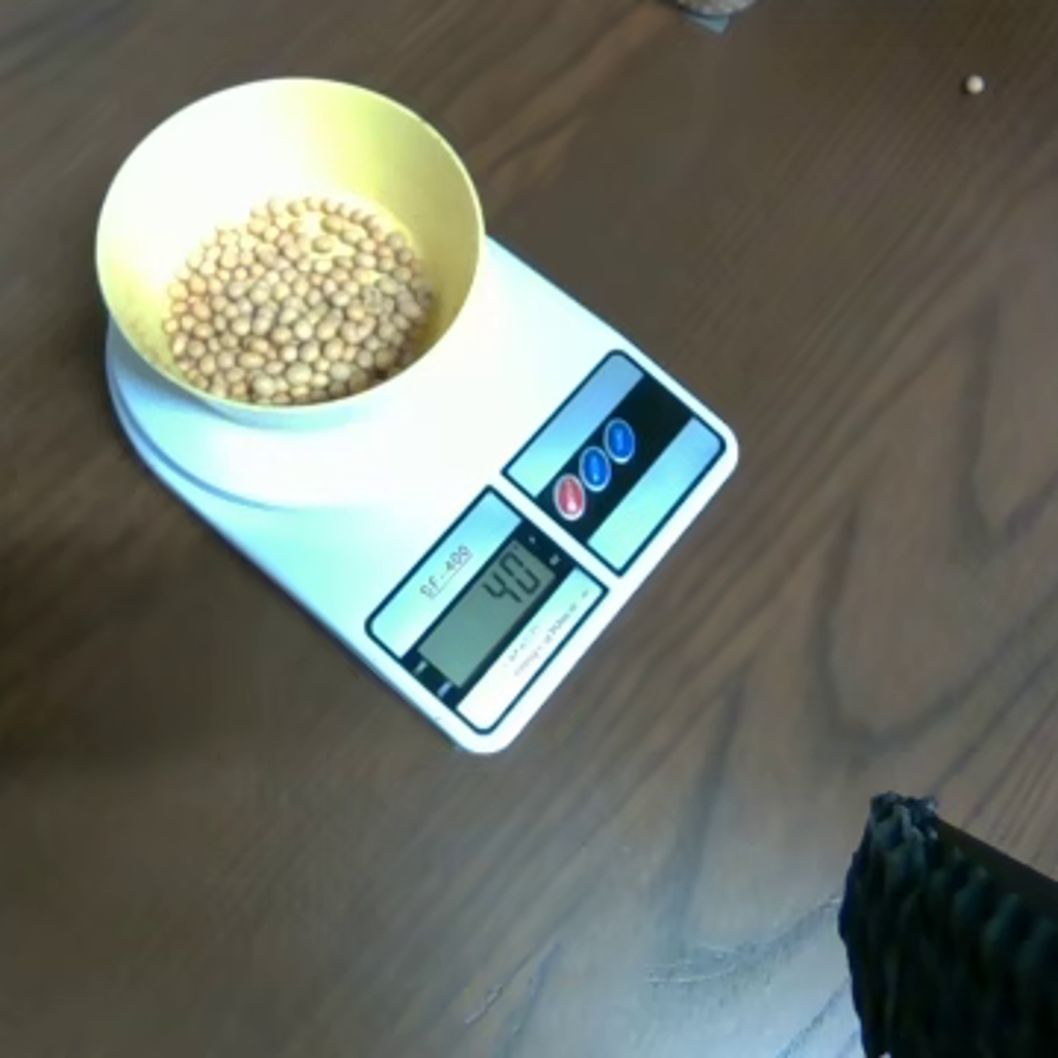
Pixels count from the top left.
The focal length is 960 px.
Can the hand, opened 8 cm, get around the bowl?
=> no
